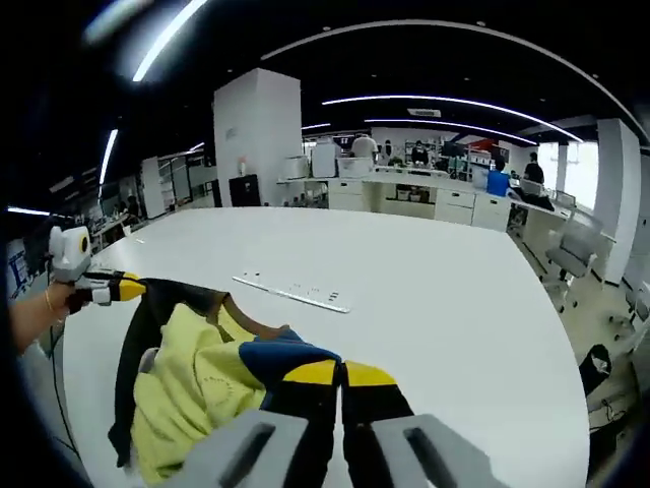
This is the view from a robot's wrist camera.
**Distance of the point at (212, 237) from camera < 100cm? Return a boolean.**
true

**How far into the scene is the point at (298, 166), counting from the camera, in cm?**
230.2

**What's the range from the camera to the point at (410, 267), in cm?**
47.9

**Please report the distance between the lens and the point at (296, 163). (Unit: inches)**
89.8

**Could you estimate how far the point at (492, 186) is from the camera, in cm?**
168.7

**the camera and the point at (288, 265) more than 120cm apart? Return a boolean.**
false

